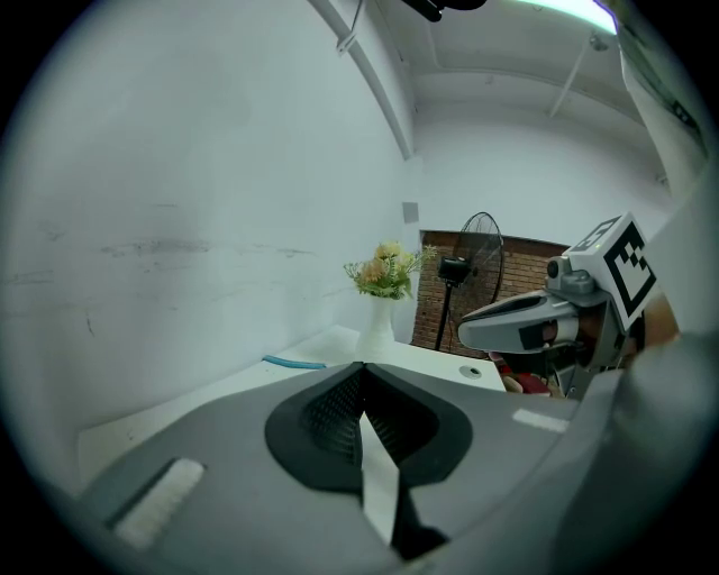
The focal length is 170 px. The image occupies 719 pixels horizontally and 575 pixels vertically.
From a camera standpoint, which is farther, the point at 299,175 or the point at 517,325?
the point at 299,175

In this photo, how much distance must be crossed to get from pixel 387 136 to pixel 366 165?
1.739ft

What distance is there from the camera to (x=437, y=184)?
149.5cm

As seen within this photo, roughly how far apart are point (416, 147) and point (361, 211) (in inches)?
58.62

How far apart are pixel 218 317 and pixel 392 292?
1.182 feet

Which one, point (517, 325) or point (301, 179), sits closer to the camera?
point (517, 325)

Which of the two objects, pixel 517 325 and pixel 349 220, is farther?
pixel 349 220

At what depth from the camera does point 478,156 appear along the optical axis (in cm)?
127.8

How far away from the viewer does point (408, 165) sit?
1515 millimetres

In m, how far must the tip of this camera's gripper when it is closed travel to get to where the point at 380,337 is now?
0.267

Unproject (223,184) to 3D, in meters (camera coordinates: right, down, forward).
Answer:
(-0.270, -0.198, 0.248)

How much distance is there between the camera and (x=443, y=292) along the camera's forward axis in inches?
71.65

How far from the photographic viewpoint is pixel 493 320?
12.2cm

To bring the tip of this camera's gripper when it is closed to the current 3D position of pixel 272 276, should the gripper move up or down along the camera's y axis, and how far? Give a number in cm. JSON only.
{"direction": "up", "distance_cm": 7.6}

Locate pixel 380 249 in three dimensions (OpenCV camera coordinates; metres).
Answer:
(0.040, -0.075, 0.347)

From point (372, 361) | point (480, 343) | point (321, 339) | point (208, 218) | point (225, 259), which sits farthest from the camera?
point (321, 339)

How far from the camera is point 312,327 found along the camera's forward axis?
0.564 meters

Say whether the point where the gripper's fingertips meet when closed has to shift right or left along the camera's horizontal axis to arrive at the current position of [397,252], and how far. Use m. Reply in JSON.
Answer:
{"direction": "right", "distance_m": 0.062}

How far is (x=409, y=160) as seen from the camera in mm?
1500

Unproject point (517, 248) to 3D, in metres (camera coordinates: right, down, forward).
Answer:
(1.616, -0.383, 1.368)

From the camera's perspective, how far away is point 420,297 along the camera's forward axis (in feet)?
6.391

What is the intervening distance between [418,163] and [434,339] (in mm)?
2007

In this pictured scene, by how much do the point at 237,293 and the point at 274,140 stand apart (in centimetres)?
38.4

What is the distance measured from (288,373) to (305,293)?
0.242m

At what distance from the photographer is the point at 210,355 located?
261mm

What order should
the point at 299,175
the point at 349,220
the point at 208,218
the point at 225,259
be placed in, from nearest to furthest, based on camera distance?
the point at 208,218, the point at 225,259, the point at 299,175, the point at 349,220

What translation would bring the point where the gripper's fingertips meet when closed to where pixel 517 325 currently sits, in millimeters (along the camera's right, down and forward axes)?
(114, -23, -7)
